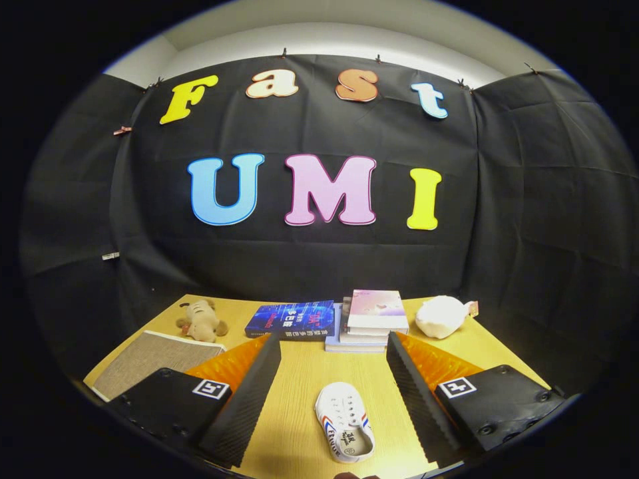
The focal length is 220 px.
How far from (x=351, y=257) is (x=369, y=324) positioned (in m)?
0.42

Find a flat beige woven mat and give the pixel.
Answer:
[152, 359]

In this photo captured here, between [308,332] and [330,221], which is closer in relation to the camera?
[308,332]

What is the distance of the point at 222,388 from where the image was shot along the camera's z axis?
0.06 meters

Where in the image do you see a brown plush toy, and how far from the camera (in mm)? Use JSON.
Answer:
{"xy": [202, 320], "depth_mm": 571}

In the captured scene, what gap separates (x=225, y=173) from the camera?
0.81 metres

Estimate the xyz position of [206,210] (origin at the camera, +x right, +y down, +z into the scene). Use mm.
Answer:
(-484, -144, 836)

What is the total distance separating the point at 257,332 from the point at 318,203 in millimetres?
584

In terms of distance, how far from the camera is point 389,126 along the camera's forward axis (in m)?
0.83

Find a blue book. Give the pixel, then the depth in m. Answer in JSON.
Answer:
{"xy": [292, 319], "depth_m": 0.621}

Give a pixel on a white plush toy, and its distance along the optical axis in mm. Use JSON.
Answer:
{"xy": [442, 315], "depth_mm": 512}

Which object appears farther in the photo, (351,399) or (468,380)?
(351,399)

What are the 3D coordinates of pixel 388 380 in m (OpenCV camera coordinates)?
(0.153, 0.377, 0.390)

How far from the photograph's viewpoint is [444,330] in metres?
0.50

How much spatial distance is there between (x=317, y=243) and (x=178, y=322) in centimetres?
62.8

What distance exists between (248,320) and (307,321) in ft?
0.81

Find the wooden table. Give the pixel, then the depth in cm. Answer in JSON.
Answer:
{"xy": [305, 372], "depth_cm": 44.3}

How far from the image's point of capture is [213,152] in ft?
2.61

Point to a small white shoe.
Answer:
[343,421]

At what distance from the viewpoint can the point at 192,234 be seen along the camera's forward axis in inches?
33.95

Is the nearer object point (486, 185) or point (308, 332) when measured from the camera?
point (308, 332)

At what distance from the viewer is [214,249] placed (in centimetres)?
88.1

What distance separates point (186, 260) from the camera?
0.89 metres
